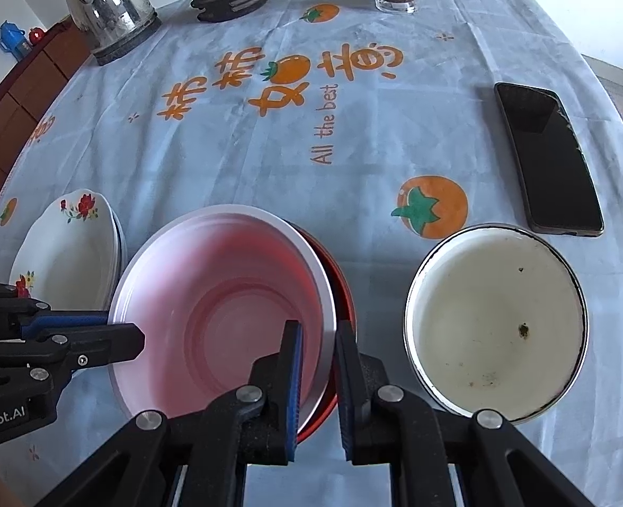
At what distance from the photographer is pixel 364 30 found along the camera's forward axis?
32.9cm

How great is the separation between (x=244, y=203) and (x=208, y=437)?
210mm

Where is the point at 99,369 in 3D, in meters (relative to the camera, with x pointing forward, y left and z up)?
(0.219, 0.177, -0.098)

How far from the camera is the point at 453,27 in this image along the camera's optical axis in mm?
310

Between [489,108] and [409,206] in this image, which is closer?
[409,206]

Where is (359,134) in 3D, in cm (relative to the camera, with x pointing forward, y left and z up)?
(26.0, -4.1, 10.0)

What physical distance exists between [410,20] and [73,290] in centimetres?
49.1

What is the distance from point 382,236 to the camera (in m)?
0.220

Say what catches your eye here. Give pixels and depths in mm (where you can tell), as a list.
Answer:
- black phone [548, 156]: 210 mm
- white enamel bowl [495, 320]: 181 mm
- red bowl [343, 289]
- translucent pink bowl [225, 306]: 175 mm
- white floral plate [66, 245]: 256 mm
- steel kettle [109, 5]: 386 mm

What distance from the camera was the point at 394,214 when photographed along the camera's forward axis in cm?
22.4

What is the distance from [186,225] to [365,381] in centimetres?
11.2

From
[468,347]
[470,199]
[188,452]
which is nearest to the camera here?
[188,452]

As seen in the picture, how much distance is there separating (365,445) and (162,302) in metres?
0.134

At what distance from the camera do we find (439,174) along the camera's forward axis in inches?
9.09

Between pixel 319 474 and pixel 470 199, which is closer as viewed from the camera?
pixel 319 474

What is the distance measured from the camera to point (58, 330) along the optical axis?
0.105 m

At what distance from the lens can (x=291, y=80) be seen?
30.8 cm

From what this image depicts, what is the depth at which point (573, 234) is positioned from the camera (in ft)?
0.614
